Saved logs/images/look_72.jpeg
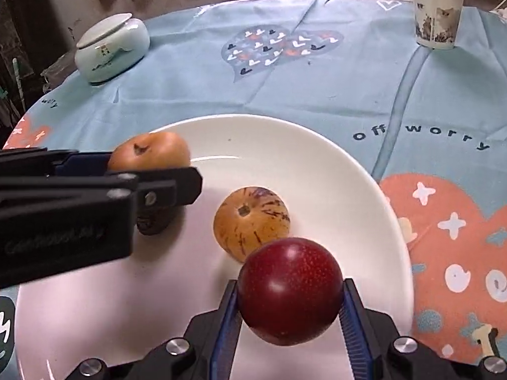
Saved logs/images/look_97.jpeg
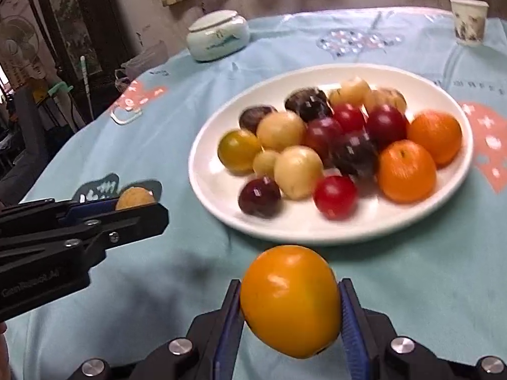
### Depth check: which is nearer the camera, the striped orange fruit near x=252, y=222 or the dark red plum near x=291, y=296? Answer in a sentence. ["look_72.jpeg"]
Of the striped orange fruit near x=252, y=222 and the dark red plum near x=291, y=296, the shallower in depth is the dark red plum.

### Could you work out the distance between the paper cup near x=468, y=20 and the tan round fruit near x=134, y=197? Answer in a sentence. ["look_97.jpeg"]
distance from the paper cup near x=468, y=20 to the tan round fruit near x=134, y=197 is roughly 55.0 cm

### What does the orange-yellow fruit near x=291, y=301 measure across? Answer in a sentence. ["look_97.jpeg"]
The real-world width of the orange-yellow fruit near x=291, y=301 is close to 3.6 cm.

